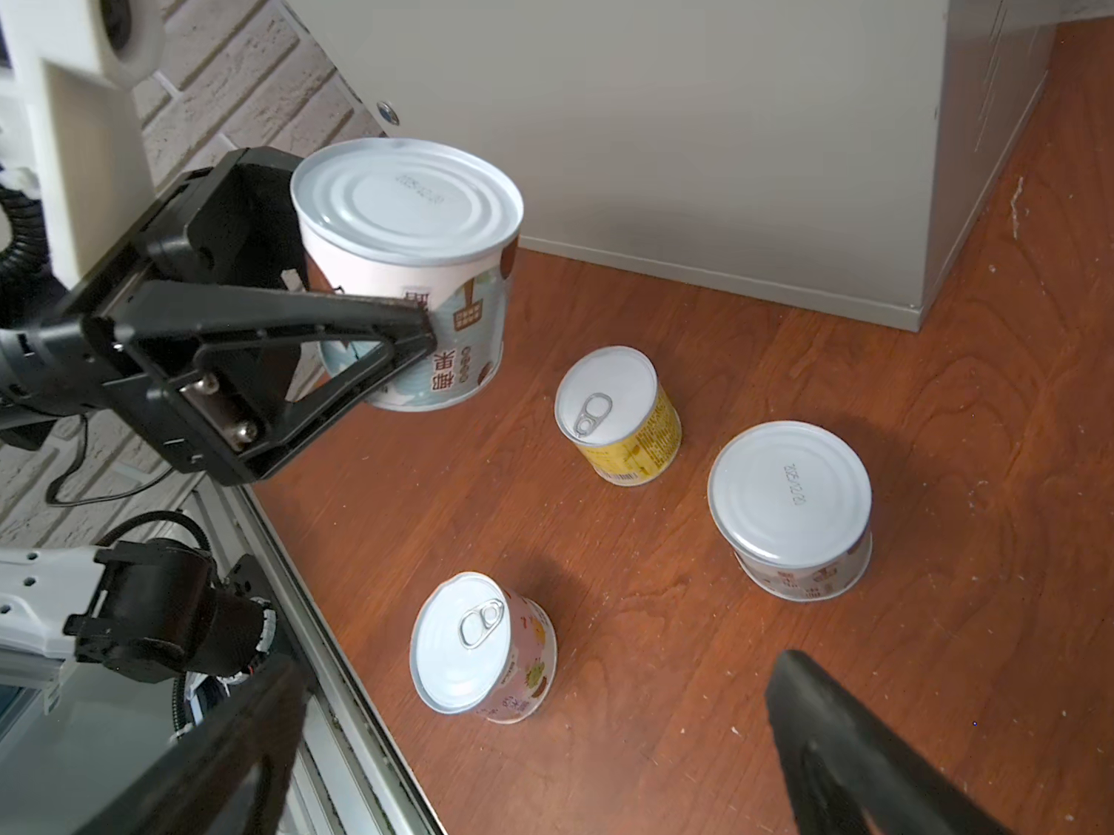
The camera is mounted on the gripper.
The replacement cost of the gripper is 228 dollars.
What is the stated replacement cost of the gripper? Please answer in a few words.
228 dollars

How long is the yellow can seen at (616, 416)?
Maybe 97 mm.

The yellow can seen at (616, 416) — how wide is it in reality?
I'd estimate 67 mm.

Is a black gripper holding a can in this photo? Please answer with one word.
Yes

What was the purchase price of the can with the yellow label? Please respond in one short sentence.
The photo does not show what the can cost, so its price cannot be determined.

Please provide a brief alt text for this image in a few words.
Robotic gripper and cans on a wooden surface

